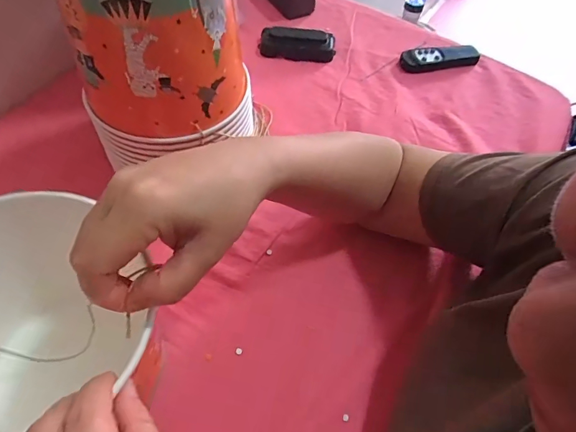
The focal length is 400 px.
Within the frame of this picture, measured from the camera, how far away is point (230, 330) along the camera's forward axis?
0.36 m

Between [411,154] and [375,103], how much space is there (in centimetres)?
16.9

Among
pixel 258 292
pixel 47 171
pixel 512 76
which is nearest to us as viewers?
pixel 258 292

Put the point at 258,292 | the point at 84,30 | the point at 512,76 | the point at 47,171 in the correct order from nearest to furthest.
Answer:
the point at 84,30 < the point at 258,292 < the point at 47,171 < the point at 512,76

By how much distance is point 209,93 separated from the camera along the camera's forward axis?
346 millimetres

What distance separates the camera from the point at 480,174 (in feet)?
1.02

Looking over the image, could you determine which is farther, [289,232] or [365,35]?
[365,35]

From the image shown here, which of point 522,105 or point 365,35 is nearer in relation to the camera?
point 522,105

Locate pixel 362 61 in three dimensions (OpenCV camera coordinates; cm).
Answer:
(10.8, -22.3, 57.8)

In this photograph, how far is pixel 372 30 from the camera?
62.8 cm

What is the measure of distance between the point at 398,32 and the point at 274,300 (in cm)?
48.9

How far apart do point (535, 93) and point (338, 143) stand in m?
0.40

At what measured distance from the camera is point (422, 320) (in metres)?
0.36

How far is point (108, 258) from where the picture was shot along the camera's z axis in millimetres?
188

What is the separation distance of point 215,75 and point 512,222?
0.26 metres

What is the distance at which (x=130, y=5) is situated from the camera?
27.2 centimetres

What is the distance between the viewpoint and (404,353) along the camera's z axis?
346mm

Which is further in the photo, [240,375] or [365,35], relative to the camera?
[365,35]

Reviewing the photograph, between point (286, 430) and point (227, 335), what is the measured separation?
0.09 metres

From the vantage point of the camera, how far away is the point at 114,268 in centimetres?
19.1

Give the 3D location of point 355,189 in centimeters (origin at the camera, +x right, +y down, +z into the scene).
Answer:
(5.9, -2.3, 34.9)

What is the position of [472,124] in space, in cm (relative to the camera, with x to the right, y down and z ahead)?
(23.8, -11.8, 51.8)

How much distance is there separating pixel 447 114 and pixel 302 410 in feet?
1.30
